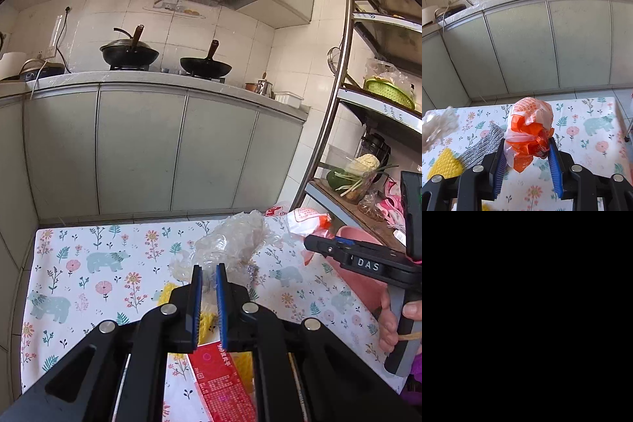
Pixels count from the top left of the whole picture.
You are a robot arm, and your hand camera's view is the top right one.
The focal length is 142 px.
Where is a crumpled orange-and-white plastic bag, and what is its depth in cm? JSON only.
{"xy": [530, 128], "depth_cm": 10.5}
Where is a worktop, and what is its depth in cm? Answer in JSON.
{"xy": [584, 135], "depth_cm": 22.6}
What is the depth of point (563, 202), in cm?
15.4
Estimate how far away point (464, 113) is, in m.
0.331
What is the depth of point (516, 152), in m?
0.105
